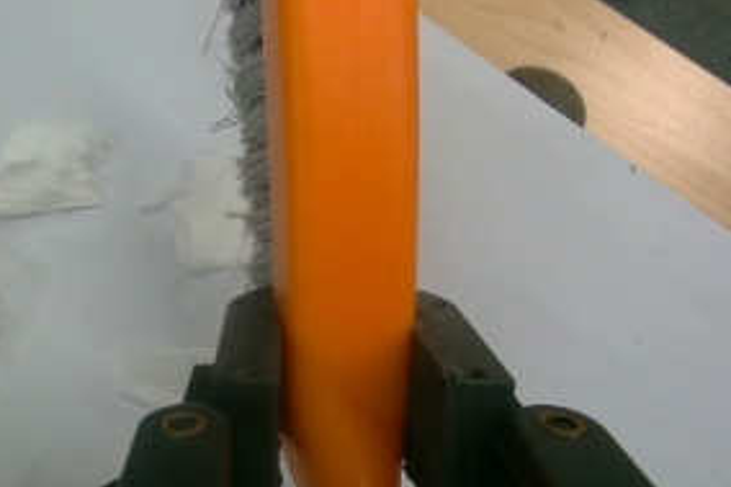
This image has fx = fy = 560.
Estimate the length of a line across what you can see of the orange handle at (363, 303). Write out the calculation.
True span ≈ 2.2 cm
Edge pixels: (278, 305), (412, 302)
Span in the image = √((412 - 278)² + (305 - 302)²) = 134 px
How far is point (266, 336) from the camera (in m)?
0.089
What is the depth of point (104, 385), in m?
0.210
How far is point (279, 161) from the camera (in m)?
0.088
